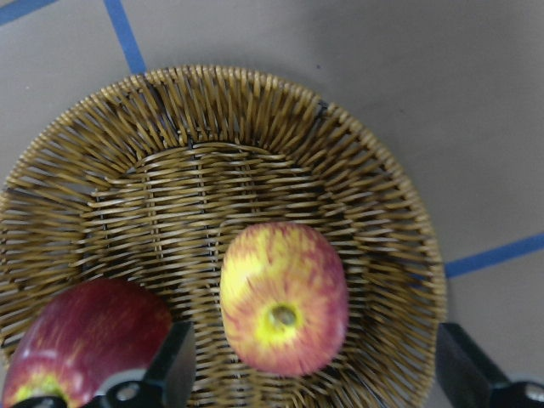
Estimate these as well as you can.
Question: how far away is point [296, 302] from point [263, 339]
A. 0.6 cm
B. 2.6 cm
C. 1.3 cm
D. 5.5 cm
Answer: B

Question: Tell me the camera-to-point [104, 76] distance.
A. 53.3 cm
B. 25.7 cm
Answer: B

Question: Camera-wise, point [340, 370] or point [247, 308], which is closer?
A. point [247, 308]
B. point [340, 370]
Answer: A

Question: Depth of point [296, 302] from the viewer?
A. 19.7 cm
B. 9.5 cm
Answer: A

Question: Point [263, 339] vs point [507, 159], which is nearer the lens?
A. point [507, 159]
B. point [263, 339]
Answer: B

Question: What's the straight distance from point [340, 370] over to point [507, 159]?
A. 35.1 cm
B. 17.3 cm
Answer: B

